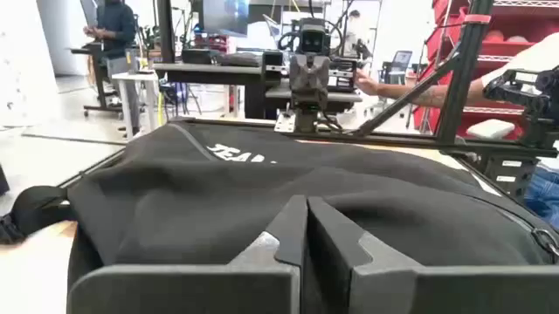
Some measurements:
the black strap near (39, 210) L/R of the jaws: Left
the black strap near (39, 210) along-axis offset from the fingertips: 21 cm
